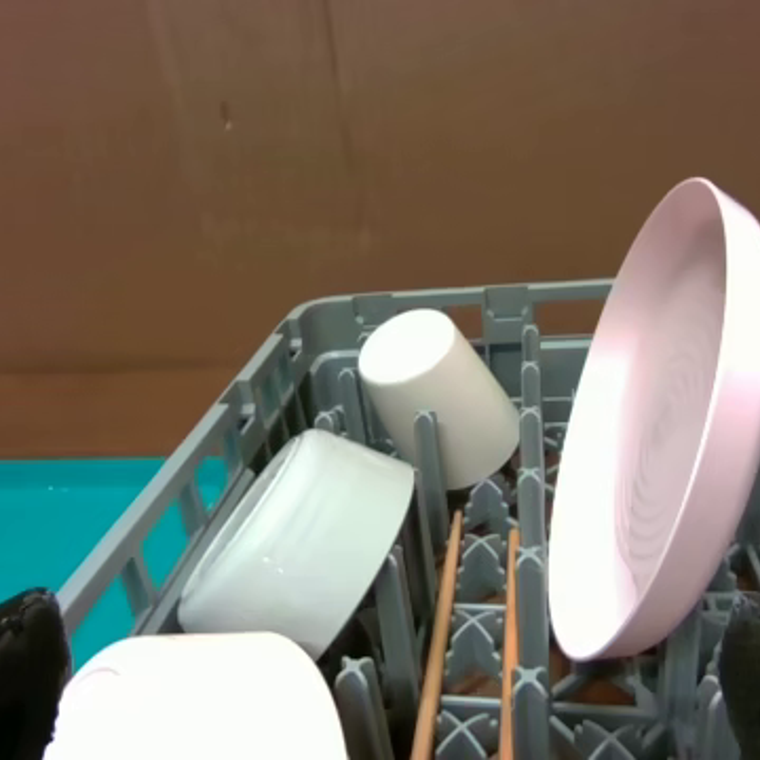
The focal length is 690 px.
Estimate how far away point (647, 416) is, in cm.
30.2
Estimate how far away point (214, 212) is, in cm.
62.3
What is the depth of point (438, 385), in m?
0.35
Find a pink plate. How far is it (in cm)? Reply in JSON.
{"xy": [672, 414], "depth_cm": 27.6}
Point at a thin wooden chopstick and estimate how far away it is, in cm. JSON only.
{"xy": [450, 552], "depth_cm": 35.3}
